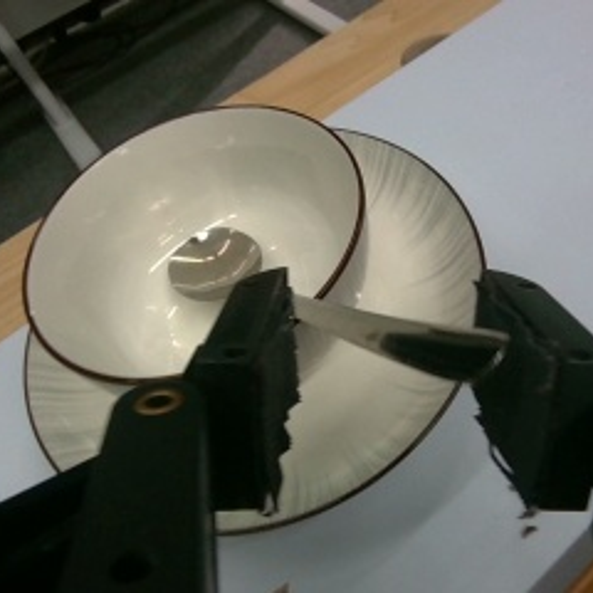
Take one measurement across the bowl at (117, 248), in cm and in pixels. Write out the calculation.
Actual span ≈ 11.4 cm
Edges: (31, 321), (348, 154)
Span in the image = √((348 - 31)² + (321 - 154)²) = 358 px
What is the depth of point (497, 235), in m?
0.237
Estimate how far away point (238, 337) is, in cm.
8.3
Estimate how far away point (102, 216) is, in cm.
20.1
